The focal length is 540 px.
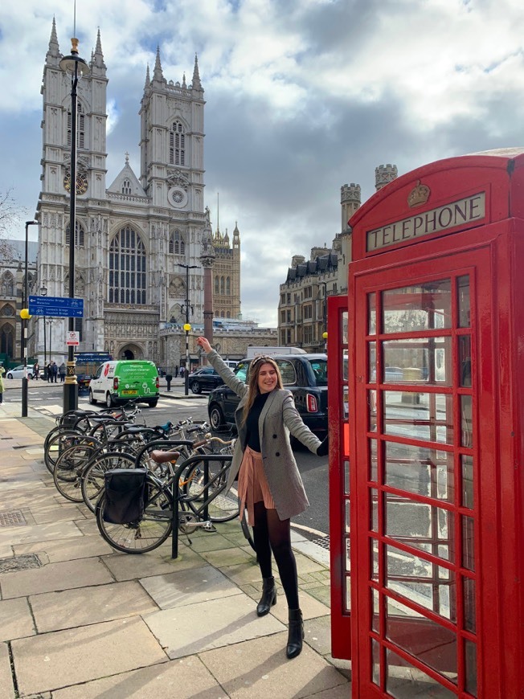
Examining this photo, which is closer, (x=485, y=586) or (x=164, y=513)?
(x=485, y=586)

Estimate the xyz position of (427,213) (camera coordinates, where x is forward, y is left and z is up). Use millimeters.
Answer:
(2156, -664, 545)

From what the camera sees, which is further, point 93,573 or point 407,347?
point 93,573

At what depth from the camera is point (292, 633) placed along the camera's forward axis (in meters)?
3.11

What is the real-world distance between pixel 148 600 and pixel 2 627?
3.02ft

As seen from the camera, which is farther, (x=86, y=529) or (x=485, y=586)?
(x=86, y=529)

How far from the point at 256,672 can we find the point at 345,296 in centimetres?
205

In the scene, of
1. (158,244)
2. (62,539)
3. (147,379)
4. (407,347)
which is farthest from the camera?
(158,244)

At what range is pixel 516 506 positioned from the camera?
71.0 inches

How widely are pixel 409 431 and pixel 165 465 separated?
3.99 meters

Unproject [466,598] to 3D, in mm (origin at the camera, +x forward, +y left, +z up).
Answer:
(2092, -794, -966)

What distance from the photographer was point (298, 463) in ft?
29.6

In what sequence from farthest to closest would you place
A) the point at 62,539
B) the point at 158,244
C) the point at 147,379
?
the point at 158,244 > the point at 147,379 > the point at 62,539

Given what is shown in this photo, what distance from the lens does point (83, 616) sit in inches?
138

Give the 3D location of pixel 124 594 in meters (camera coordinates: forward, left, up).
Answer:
(3.87, 0.99, -1.76)

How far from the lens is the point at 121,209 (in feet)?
232

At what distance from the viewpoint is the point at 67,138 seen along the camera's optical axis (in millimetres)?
68125

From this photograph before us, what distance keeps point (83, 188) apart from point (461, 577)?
73.2 metres

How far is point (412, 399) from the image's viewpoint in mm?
2371

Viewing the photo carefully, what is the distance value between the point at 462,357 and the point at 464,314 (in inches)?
6.3

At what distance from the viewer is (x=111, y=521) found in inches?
176

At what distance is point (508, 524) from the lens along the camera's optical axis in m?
1.83

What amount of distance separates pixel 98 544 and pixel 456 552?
382cm
